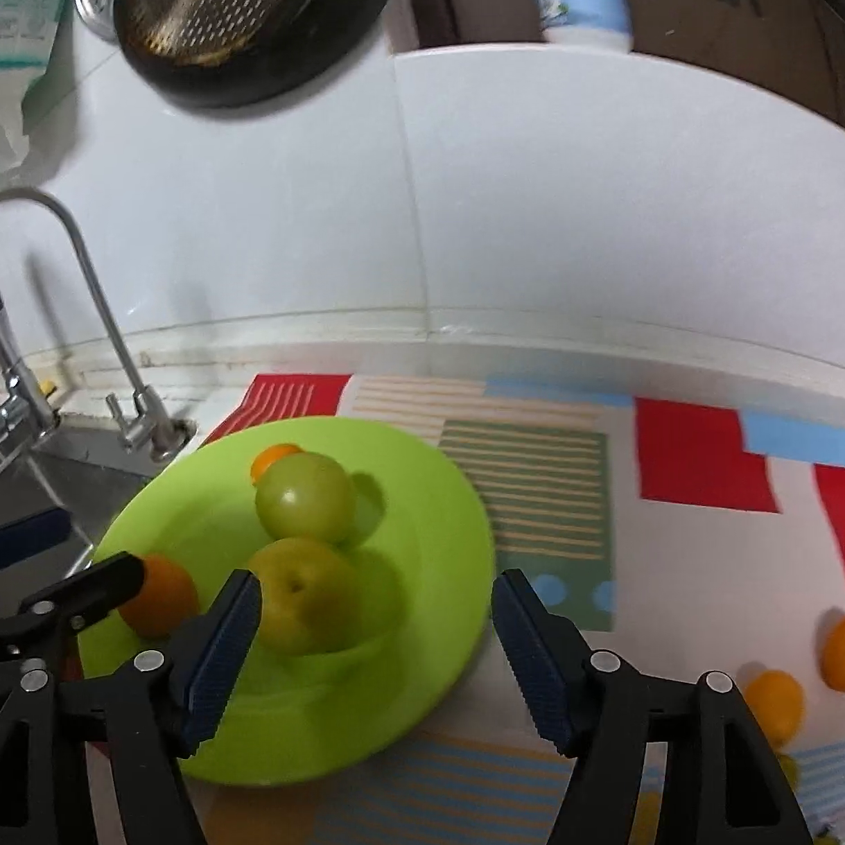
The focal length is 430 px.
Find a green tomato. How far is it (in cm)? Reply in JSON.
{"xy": [306, 494], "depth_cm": 18.9}
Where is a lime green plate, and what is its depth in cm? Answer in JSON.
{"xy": [299, 719], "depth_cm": 14.0}
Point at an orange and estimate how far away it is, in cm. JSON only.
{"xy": [168, 600], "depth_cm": 16.9}
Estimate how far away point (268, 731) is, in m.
0.137
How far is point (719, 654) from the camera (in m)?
0.130
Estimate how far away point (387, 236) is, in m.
0.264
